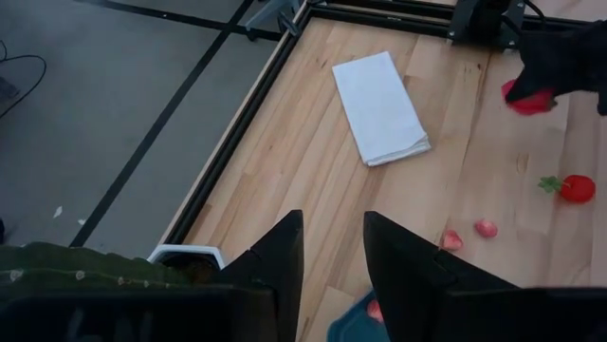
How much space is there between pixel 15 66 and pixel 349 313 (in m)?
2.959

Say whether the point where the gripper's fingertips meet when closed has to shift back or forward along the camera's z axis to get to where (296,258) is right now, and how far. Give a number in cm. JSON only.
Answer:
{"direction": "back", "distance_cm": 2.7}

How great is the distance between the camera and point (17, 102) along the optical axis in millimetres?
2032

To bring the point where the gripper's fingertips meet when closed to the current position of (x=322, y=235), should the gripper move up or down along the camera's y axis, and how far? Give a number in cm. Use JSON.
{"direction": "down", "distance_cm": 7.7}

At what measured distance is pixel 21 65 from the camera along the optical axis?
2198mm

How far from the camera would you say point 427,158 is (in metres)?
0.515

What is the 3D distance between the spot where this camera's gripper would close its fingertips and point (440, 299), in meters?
0.054

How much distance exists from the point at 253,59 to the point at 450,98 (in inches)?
61.52

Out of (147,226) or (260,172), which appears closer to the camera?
(260,172)

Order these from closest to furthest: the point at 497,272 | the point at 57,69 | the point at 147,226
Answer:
the point at 497,272
the point at 147,226
the point at 57,69

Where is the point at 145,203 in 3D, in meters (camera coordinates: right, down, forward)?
(-0.811, 0.151, 1.547)

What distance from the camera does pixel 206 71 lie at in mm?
1902

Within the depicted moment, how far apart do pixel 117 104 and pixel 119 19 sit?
0.839m

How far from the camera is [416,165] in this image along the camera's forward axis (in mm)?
512

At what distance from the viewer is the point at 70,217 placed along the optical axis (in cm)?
157.1

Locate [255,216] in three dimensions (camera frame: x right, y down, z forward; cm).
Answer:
(-8.4, 7.1, 51.5)

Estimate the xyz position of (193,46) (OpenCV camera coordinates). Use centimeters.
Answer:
(-74.8, -84.6, 202.5)

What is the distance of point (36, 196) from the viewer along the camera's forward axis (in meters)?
1.664

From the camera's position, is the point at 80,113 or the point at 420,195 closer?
the point at 420,195

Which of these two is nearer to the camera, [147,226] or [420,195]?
[420,195]

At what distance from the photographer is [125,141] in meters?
1.749

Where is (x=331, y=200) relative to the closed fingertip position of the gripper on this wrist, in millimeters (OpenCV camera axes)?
(32, 25, 397)

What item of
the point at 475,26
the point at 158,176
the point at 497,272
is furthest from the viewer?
the point at 158,176

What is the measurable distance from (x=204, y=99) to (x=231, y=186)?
141.8cm

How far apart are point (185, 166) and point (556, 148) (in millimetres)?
1529

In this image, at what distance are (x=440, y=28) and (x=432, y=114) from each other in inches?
8.17

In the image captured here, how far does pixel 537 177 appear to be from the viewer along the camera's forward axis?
47.3cm
